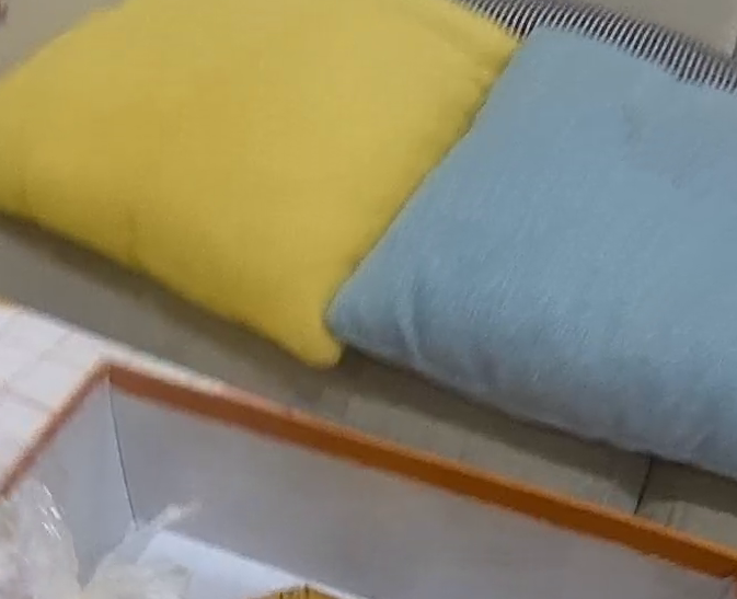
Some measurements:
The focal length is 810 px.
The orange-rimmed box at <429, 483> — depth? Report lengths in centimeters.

32.9 cm.

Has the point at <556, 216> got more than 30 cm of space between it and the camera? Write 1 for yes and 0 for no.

1

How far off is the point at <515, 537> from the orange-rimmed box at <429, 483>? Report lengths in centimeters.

4.3 cm.

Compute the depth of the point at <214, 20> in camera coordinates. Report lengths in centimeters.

68.1 cm.

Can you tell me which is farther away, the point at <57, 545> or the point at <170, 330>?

The point at <170, 330>.

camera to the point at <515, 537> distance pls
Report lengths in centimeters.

32.8 cm.

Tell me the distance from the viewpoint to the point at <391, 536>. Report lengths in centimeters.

35.3 cm.

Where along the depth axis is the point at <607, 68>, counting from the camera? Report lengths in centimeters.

66.2 cm.

